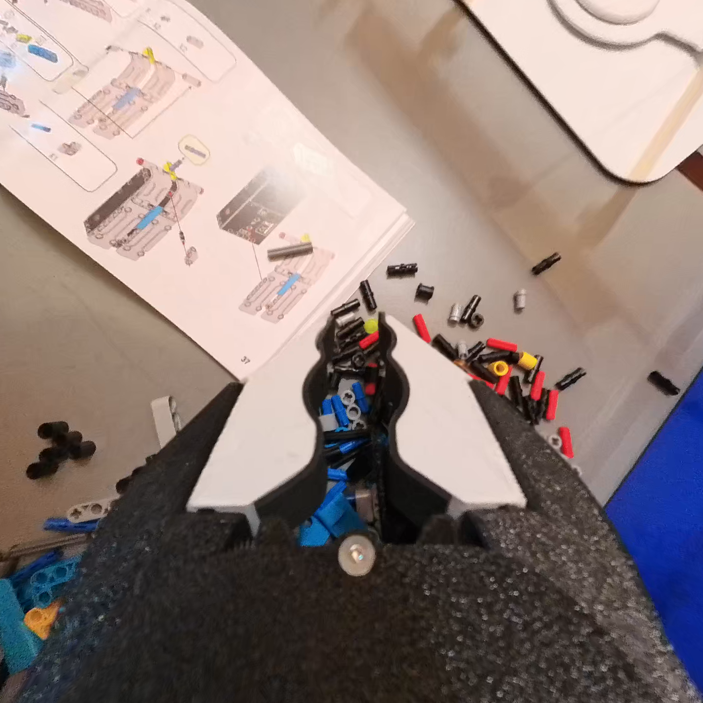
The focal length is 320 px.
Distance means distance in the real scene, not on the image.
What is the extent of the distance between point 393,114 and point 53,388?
9.10 inches

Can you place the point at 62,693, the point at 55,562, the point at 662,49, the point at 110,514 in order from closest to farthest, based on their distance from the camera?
the point at 62,693
the point at 110,514
the point at 55,562
the point at 662,49

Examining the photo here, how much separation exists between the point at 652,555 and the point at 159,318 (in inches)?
9.74

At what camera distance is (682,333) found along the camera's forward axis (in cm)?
18.0

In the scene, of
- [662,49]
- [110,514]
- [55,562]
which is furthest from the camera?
[662,49]

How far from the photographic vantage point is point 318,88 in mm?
184

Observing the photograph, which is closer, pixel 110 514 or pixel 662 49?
pixel 110 514

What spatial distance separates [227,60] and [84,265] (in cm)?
12.9

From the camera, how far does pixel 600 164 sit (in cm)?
18.8

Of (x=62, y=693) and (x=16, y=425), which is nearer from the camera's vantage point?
(x=62, y=693)

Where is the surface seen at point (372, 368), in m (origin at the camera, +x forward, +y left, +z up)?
(0.163, -0.011, -0.008)

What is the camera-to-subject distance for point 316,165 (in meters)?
0.175

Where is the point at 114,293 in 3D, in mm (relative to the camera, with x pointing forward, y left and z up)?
(167, 120, 30)

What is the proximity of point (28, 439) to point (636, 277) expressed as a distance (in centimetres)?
33.3

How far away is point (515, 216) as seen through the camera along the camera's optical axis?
0.182 meters

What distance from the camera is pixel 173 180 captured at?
0.539ft

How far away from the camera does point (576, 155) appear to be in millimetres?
188

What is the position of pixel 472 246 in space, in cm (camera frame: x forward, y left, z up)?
(17.9, -6.9, 6.0)

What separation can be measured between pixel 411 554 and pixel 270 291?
0.468ft

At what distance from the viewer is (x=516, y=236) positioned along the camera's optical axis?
0.181 m

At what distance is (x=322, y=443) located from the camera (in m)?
0.076

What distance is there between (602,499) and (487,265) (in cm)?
14.1
